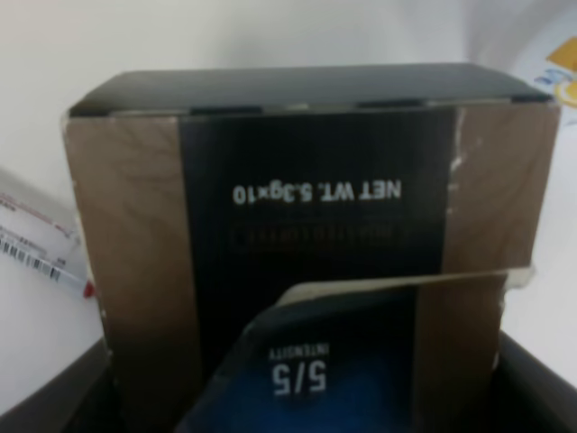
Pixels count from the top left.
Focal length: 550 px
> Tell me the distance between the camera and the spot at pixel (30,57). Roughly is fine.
18 cm
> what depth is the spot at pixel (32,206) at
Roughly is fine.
17 cm
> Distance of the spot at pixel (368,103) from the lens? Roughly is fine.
7 cm
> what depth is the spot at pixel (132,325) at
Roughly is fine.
8 cm
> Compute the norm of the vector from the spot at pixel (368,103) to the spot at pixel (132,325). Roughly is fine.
5 cm
